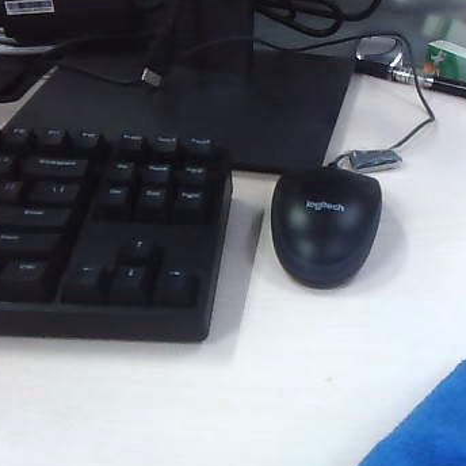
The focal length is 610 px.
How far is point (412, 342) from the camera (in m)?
0.298
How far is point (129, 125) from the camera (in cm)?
44.1
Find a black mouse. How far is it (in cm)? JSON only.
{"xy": [324, 224], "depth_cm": 31.8}
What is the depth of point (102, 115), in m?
0.450
